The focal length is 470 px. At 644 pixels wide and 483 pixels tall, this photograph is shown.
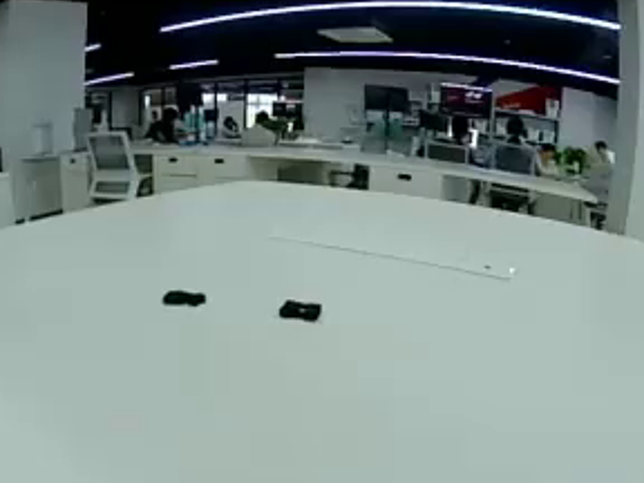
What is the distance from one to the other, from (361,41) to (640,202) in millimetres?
4213

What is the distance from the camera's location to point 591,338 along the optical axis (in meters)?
0.337

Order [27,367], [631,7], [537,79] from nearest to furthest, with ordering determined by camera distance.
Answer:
[27,367]
[631,7]
[537,79]

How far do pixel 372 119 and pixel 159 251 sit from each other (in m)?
5.154

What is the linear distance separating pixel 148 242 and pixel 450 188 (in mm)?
2212

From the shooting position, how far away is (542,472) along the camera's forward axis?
0.595 ft

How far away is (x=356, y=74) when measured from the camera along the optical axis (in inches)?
216.99

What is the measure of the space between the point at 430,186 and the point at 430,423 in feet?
7.389

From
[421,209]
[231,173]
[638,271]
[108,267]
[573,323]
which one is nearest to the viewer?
[573,323]

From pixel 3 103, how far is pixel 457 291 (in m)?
5.001

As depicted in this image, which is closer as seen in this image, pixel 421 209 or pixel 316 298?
pixel 316 298

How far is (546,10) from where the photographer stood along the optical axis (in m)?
3.858

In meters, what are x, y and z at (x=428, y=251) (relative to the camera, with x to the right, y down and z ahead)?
(0.129, 0.010, 0.565)

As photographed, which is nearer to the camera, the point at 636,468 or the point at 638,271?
the point at 636,468

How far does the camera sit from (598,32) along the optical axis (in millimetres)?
4065

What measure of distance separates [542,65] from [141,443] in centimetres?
589.4

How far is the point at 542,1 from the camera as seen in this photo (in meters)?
3.710

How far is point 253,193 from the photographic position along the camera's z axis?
96.9cm

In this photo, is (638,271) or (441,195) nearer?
(638,271)

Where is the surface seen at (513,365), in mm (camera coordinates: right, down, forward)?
(127, 77, 286)

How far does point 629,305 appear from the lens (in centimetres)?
42.9

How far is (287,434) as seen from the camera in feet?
0.673

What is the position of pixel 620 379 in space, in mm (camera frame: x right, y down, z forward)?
(210, 85, 272)
